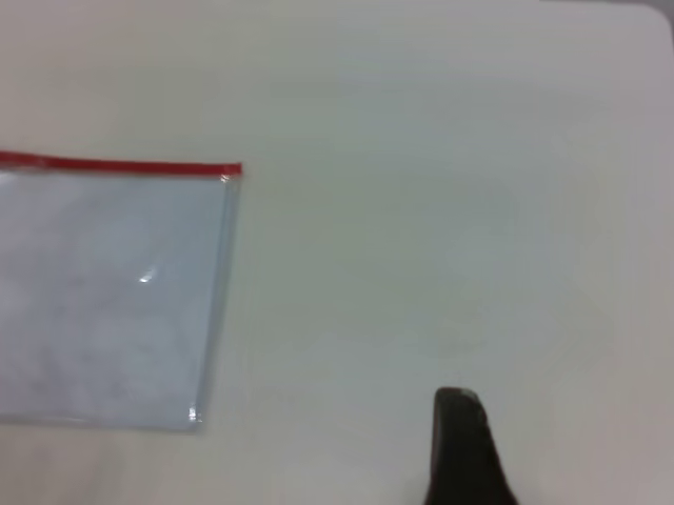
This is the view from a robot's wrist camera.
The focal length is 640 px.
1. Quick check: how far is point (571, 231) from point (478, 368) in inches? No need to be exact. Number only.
6
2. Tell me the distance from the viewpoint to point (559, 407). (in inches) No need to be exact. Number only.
20
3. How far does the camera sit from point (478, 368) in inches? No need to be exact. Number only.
20
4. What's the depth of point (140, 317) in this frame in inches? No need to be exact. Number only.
21
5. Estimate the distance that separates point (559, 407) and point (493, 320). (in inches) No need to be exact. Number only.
3
